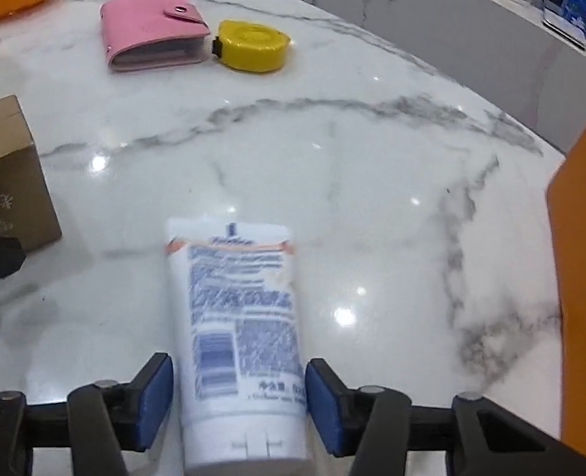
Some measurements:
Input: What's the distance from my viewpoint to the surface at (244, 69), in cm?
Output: roughly 30.4 cm
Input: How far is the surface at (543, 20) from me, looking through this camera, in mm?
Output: roughly 1035 mm
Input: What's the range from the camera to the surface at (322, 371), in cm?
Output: roughly 12.2 cm
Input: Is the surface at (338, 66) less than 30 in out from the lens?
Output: yes
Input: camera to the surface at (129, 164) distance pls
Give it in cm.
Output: roughly 22.7 cm
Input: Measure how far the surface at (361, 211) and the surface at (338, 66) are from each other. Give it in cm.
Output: roughly 15.7 cm
